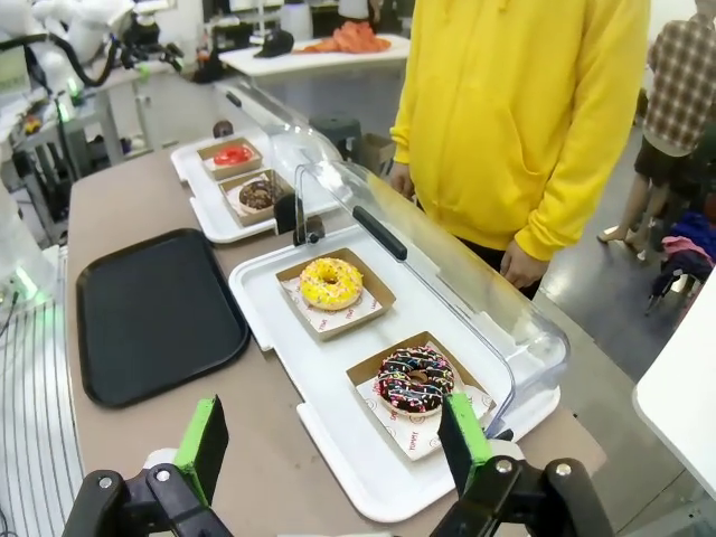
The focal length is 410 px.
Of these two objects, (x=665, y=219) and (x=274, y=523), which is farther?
(x=665, y=219)

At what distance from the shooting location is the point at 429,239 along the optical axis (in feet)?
1.48

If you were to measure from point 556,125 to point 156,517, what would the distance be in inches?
26.65

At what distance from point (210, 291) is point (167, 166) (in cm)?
53.4

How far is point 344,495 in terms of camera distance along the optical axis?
398mm

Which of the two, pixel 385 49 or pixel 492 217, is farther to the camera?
pixel 385 49

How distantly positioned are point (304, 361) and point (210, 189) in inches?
20.53

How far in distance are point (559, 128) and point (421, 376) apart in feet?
1.47

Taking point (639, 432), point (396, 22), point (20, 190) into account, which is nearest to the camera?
point (639, 432)

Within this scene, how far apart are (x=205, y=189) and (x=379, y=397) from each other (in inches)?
24.91

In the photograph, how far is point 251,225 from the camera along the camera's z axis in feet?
2.46

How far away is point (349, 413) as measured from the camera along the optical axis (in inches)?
18.43

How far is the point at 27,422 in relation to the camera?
54.1 centimetres

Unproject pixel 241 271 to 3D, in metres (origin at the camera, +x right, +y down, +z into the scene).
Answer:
(-0.188, -0.008, 0.630)

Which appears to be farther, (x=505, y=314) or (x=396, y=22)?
(x=396, y=22)

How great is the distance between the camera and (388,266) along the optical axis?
66.9 cm

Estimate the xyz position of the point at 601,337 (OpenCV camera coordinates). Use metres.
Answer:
(1.135, 0.284, 1.646)

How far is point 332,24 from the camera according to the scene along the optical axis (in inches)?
117.91

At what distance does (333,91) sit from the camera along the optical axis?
2.54m

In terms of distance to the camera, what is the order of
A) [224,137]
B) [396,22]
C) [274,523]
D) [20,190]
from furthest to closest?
[396,22] > [20,190] > [224,137] > [274,523]

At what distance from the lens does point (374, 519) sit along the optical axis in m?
0.36

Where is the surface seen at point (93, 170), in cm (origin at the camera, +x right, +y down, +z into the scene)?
(-156.1, -62.3, 196.9)

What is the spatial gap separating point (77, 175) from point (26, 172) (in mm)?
317
